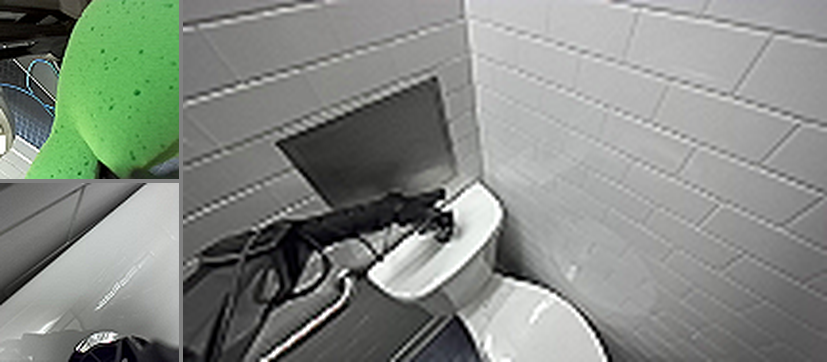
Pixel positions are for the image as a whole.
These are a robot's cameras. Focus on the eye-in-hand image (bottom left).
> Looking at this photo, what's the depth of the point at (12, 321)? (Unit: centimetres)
~14.9 centimetres
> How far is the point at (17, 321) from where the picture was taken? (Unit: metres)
~0.152 metres
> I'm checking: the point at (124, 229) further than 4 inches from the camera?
yes
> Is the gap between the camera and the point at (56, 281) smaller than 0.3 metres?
yes
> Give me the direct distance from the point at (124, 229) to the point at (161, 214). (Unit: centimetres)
~6.0 centimetres
